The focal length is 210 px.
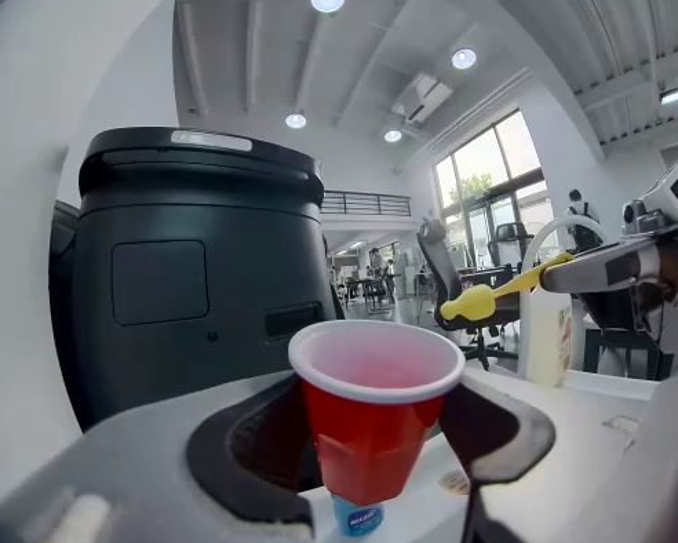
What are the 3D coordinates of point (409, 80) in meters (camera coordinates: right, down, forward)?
(1.503, -4.527, 3.637)

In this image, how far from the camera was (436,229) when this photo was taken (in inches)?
53.02

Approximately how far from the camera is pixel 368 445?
0.257 feet

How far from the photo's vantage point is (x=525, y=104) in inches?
96.32

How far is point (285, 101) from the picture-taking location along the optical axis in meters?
4.322

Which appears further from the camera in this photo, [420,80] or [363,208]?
[363,208]

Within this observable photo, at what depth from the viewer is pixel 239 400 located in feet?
0.228

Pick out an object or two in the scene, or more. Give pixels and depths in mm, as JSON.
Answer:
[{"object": "cup", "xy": [375, 407], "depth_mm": 68}, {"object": "brush", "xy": [513, 290], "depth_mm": 161}]

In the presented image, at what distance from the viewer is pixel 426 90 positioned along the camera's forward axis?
361.1 cm

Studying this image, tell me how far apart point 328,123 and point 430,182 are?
3.467 metres

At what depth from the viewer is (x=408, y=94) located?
152.83 inches

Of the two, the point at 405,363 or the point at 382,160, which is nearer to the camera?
the point at 405,363

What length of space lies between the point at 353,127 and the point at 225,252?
21.378 feet

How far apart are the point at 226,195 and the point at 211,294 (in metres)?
0.169

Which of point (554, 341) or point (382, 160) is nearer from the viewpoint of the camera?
point (554, 341)

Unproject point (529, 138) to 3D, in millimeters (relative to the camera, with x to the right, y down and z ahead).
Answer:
(3948, -2882, 2816)

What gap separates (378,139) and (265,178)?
6.797 meters

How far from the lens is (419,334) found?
111 mm
